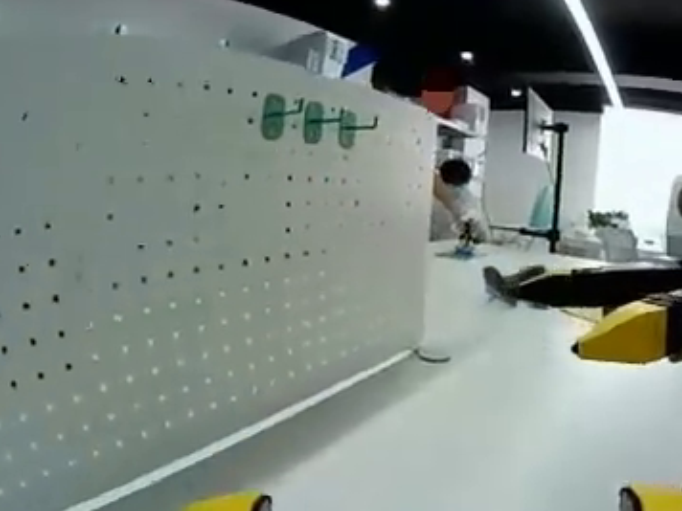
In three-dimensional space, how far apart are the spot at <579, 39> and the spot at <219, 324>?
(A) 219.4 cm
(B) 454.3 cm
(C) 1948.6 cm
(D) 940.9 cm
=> B
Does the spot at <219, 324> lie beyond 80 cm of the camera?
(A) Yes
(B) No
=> B
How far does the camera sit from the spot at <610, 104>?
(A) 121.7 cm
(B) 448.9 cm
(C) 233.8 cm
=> B
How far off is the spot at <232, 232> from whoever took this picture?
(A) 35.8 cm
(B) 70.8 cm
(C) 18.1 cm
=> A
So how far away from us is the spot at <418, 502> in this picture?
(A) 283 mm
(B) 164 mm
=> A
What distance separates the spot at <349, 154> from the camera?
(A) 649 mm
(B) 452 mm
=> B
